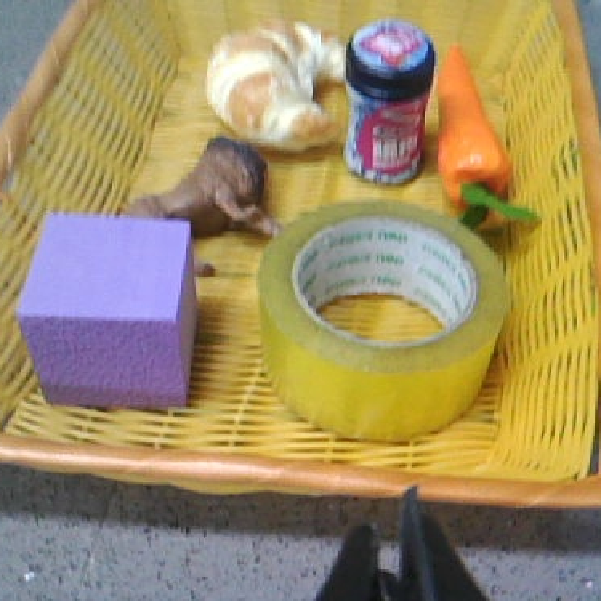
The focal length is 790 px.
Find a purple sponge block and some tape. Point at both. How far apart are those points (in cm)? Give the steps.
Purple sponge block: at (106, 313), depth ≈ 30.7 cm
Tape: at (356, 385), depth ≈ 31.8 cm
Difference across the image ≈ 10.0 cm
Depth difference = 31.8 − 30.7 = 1.1 cm
Distance = √(difference across the image² + depth difference²) = √(10.0² + 1.1²) = 10.1 cm
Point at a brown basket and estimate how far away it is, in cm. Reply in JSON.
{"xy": [109, 121], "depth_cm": 45.1}
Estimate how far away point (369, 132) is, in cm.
43.9
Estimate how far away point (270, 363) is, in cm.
34.8
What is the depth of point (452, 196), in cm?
44.6
